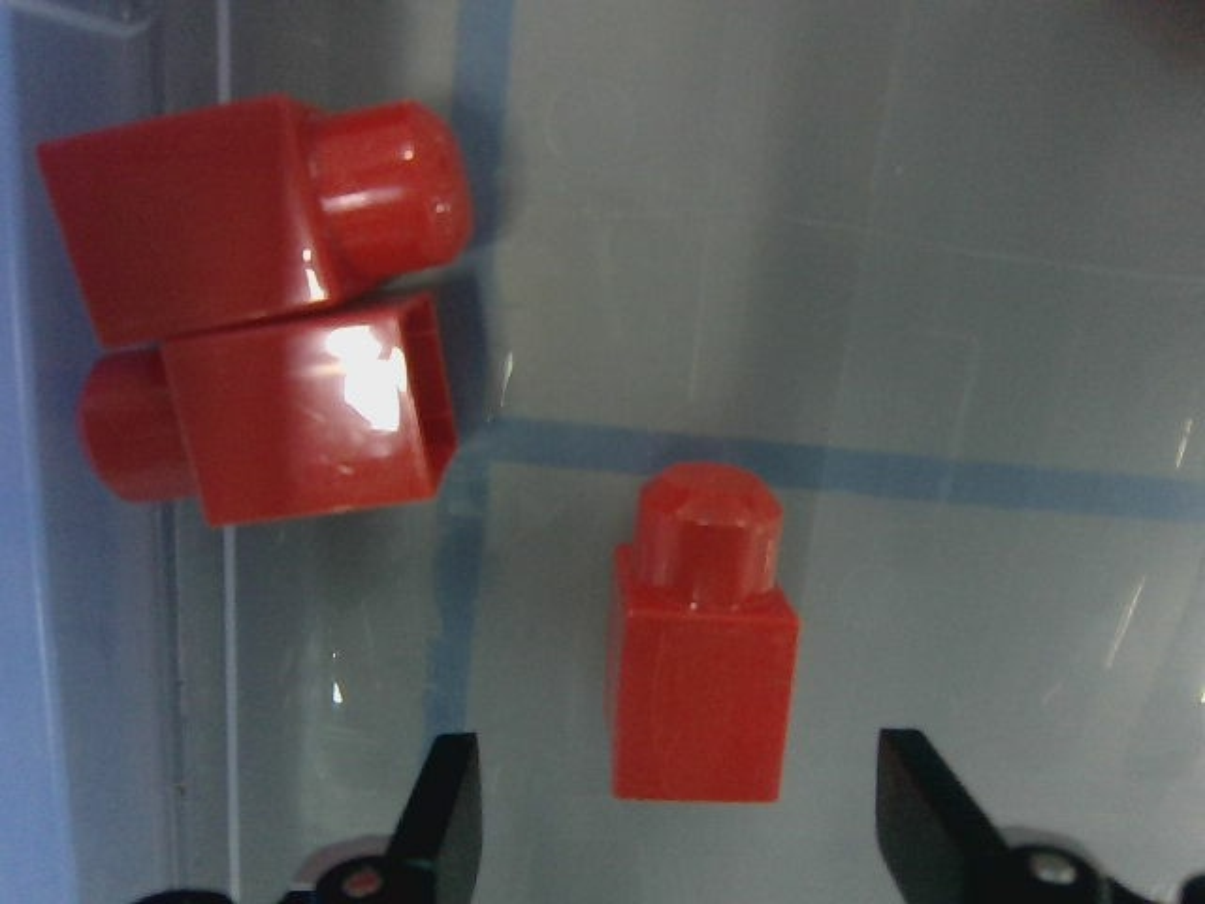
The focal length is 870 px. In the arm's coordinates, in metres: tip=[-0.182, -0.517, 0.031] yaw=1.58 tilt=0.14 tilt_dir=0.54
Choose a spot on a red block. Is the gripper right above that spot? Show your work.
Red block: at (701, 648)
Going straight down, the gripper lands at: (675, 768)
Gap right in the image ≈ 0.004 m
Gap up in the image ≈ 0.025 m
Image right, in the arm's axes = (cos(yaw), sin(yaw)) = (cos(1.58), sin(1.58)) = (-0.009, 1.000)
Image up, in the arm's axes = (-sin(yaw), cos(yaw)) = (-1.000, -0.009)
Move = gap right * image right + gap up * image up = 0.004 * (-0.009, 1.000) + 0.025 * (-1.000, -0.009) = (-0.025, 0.004) m
New position = tip + move = (-0.182, -0.517) + (-0.025, 0.004) = (-0.207, -0.513) m
Distance to move = sqrt((-0.025)^2 + 0.004^2) = 0.025 m
Lined up (within 0.02 m)? 0.025 >= 0.02, so no
